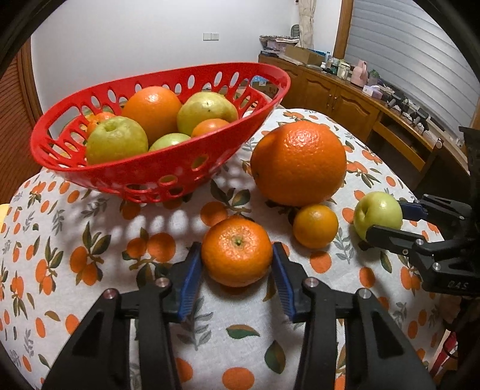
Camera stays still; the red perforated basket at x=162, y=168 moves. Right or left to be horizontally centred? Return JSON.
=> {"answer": "right"}
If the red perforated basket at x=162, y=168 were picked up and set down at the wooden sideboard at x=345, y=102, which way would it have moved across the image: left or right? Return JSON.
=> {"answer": "right"}
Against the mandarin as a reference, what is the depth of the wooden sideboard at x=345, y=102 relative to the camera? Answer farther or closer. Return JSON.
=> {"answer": "farther"}
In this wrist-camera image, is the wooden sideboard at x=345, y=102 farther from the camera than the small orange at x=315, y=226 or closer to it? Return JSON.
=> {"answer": "farther"}
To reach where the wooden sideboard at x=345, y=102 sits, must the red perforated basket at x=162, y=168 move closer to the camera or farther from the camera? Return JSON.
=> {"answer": "farther"}
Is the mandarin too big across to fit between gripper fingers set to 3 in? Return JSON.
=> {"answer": false}
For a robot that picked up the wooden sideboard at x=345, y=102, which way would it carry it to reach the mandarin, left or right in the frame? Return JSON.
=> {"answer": "left"}
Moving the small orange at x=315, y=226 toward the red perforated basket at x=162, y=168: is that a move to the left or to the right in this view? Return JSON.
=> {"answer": "left"}
